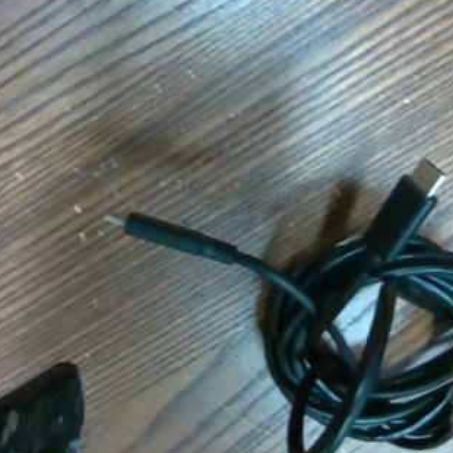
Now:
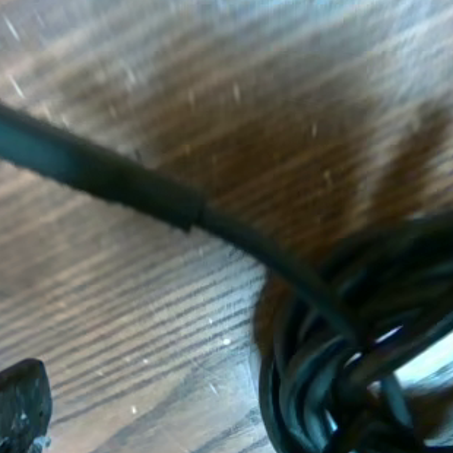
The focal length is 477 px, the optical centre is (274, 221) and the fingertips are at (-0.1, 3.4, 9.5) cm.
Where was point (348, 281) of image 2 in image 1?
[307, 284]
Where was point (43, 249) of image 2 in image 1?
[130, 282]
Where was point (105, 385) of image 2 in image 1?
[168, 363]
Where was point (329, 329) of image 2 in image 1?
[300, 309]
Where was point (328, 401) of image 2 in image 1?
[304, 350]
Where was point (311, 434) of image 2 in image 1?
[296, 372]
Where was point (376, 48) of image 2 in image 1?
[310, 156]
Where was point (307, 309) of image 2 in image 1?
[287, 302]
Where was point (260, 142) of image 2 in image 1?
[254, 209]
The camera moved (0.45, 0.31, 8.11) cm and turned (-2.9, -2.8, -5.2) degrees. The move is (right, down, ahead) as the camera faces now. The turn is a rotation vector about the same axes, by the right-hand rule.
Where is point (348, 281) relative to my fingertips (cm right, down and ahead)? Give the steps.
In image 1: (307, 284)
Lens distortion: small
Corrected for the turn = (307, 284) rotated by (2.9, 2.8, 5.2) degrees = (325, 264)
Shift in x = 325 - 348 = -23 px
Pixels from centre = 325 - 274 = 51 px
Depth = (focal length * move right - pixels from centre * move ahead) / shift = (477 * 0.45 - 51 * 8.11) / (-23) = (214.65 - 413.61) / (-23) = -198.96 / (-23) = 8.7 cm
Right of the camera = (x - centre x) * depth / focal length = (348 - 274) * 8.7 / 477 = 1.3 cm
Down from the camera = (y - centre y) * depth / focal length = (281 - 221) * 8.7 / 477 = 1.1 cm
Offset = (right, down, depth) - fingertips = (1.3, 1.1, 8.7) - (-0.1, 3.4, 9.5) = (1.4, -2.3, -0.8) cm
Between the fingers? no
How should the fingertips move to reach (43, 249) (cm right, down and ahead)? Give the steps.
In image 1: (130, 282)
Lens distortion: small
Corrected for the turn = (130, 282) rotated by (2.9, 2.8, 5.2) degrees = (152, 245)
Shift in x = 152 - 43 = 109 px
Pixels from centre = 152 - 274 = -122 px
Depth = (focal length * move right - pixels from centre * move ahead) / shift = (477 * 0.45 - (-122) * 8.11) / 109 = (214.65 - (-989.42)) / 109 = 1204.07 / 109 = 11.0 cm
Right of the camera = (x - centre x) * depth / focal length = (43 - 274) * 11.0 / 477 = -5.3 cm
Down from the camera = (y - centre y) * depth / focal length = (249 - 221) * 11.0 / 477 = 0.6 cm
Offset = (right, down, depth) - fingertips = (-5.3, 0.6, 11.0) - (-0.1, 3.4, 9.5) = (-5.2, -2.8, 1.5) cm
Between the fingers? no
